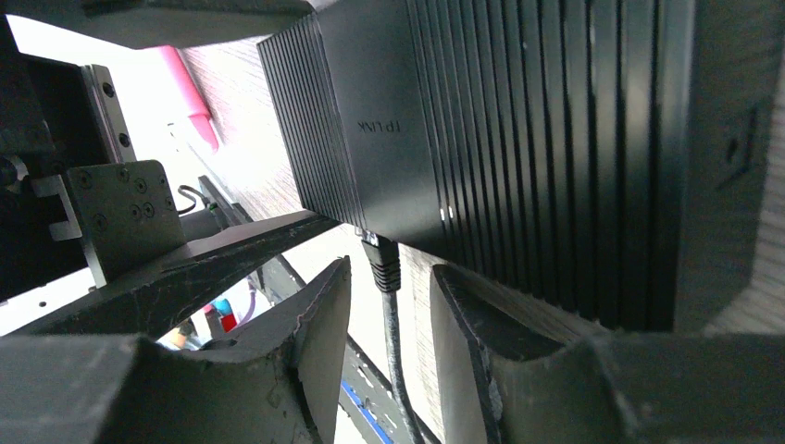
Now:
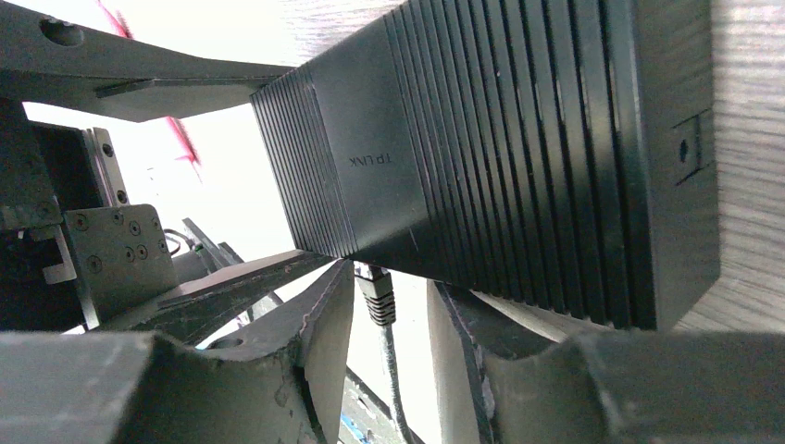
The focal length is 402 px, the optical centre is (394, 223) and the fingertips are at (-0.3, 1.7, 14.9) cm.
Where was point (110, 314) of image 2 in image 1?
[116, 273]
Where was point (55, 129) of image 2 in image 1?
[50, 63]
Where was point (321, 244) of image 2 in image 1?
[328, 208]
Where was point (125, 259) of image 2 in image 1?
[131, 217]
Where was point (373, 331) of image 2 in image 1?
[377, 297]
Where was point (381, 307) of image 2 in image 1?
[386, 274]
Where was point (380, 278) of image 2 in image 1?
[387, 245]
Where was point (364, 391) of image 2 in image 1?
[364, 361]
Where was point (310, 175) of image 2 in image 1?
[317, 134]
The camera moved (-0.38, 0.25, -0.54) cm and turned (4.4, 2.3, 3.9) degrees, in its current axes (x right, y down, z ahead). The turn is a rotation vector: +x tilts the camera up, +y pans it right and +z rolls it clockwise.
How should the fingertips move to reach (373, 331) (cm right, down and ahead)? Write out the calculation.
In image 1: (377, 297)
Lens distortion: small
With the camera's turn undone = (377, 297) rotated by (-4.4, -2.3, -3.9) degrees = (367, 331)
Shift in x = 367 - 373 = -6 px, too small to triangulate
Depth by eye ~ 21.3 cm
Right of the camera = (x - centre x) * depth / focal length = (373 - 394) * 21.3 / 402 = -1.1 cm
Down from the camera = (y - centre y) * depth / focal length = (331 - 223) * 21.3 / 402 = 5.7 cm
Offset = (right, down, depth) - fingertips = (-1.1, 5.7, 21.3) - (-0.3, 1.7, 14.9) = (-0.8, 4.0, 6.4) cm
Between the fingers? no
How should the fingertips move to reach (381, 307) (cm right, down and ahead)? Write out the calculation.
In image 1: (386, 274)
Lens distortion: small
With the camera's turn undone = (386, 274) rotated by (-4.4, -2.3, -3.9) degrees = (374, 307)
Shift in x = 374 - 381 = -7 px, too small to triangulate
Depth by eye ~ 15.4 cm
Right of the camera = (x - centre x) * depth / focal length = (381 - 394) * 15.4 / 402 = -0.5 cm
Down from the camera = (y - centre y) * depth / focal length = (307 - 223) * 15.4 / 402 = 3.2 cm
Offset = (right, down, depth) - fingertips = (-0.5, 3.2, 15.4) - (-0.3, 1.7, 14.9) = (-0.2, 1.5, 0.5) cm
Between the fingers? maybe
